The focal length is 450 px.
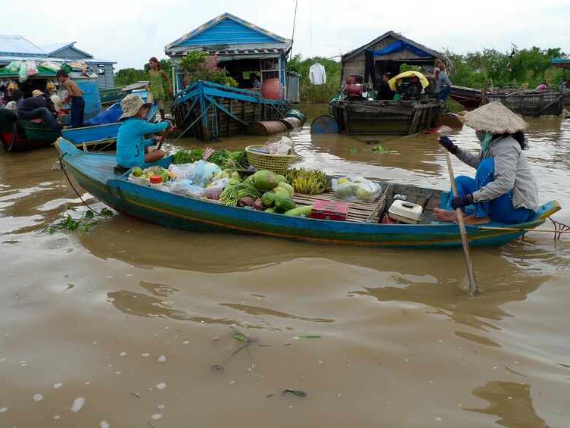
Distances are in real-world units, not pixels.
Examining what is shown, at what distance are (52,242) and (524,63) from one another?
2494cm

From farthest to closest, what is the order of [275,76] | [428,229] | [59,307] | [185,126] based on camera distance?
[275,76] → [185,126] → [428,229] → [59,307]

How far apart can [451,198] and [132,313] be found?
321 cm

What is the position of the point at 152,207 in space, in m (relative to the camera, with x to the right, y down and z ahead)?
(-1.43, -0.07, 4.87)

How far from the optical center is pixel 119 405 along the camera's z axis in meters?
2.36

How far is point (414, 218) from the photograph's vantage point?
4.37 m

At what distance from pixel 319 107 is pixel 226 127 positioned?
11.0 metres

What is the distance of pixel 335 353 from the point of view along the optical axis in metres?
2.77

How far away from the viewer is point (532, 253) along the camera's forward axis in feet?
14.3

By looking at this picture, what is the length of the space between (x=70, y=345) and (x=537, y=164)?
28.3 feet

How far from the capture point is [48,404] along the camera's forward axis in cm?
237

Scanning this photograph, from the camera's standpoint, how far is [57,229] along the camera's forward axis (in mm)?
5146

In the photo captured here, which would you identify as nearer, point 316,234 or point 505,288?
point 505,288

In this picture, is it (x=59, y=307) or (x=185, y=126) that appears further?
(x=185, y=126)

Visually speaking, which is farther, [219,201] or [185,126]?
[185,126]

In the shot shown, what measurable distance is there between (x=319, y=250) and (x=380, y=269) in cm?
63

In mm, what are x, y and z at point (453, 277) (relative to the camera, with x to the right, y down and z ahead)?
(1442, 546, 3914)

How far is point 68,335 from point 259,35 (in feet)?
43.5

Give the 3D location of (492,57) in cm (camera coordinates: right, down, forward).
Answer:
(1167, -882, 2569)

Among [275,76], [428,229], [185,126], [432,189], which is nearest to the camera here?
[428,229]

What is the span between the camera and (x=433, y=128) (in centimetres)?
1336

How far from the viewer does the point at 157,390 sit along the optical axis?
247cm

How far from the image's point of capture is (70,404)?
2.37 m
